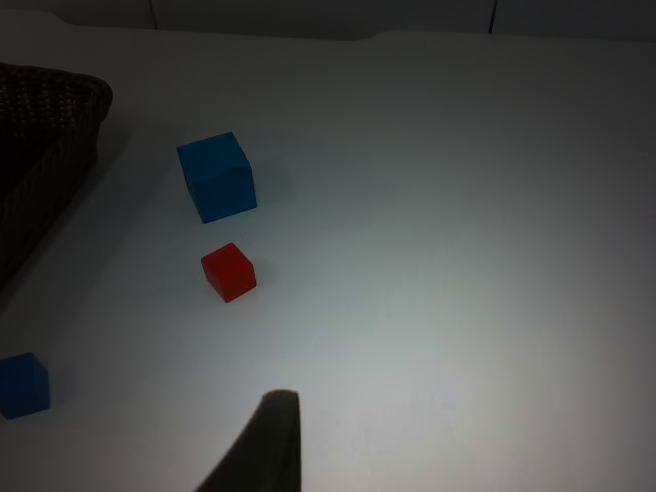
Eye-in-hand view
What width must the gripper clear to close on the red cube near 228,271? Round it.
0.03 m
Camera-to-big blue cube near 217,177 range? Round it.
0.50 m
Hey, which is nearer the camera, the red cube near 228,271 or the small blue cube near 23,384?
the small blue cube
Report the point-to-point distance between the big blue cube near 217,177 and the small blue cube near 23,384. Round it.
0.20 m
